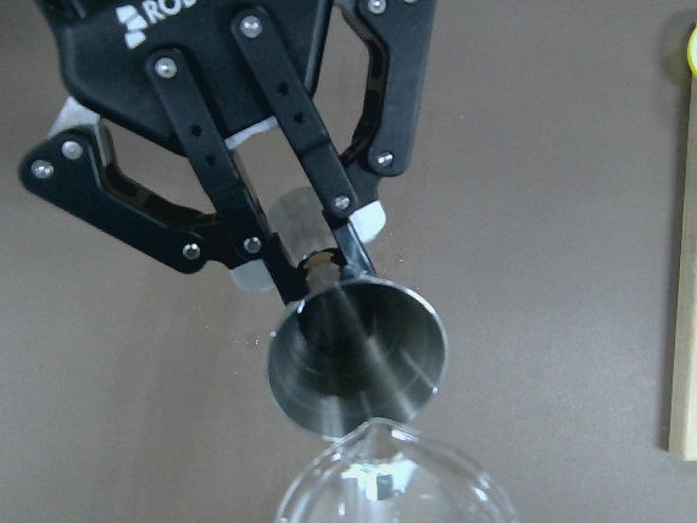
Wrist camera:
1. Are the camera and the spot at 457,192 separated by more than 36 inches?
(a) Yes
(b) No
(b) No
2. For this image, determine the depth of the spot at 606,195.
(a) 25.0 inches
(b) 7.0 inches
(c) 10.7 inches
(d) 16.4 inches
(d) 16.4 inches
3. the spot at 580,349 further from lens than the spot at 355,380
(a) No
(b) Yes
(b) Yes
4. What is the depth value of the spot at 477,227?
(a) 2.0 inches
(b) 7.9 inches
(c) 3.9 inches
(d) 15.7 inches
(d) 15.7 inches
5. distance camera the spot at 167,121
(a) 6.5 inches
(b) 10.4 inches
(c) 4.0 inches
(a) 6.5 inches
6. From where this photo was taken, how far away is the spot at 428,122?
(a) 15.4 inches
(b) 22.2 inches
(a) 15.4 inches
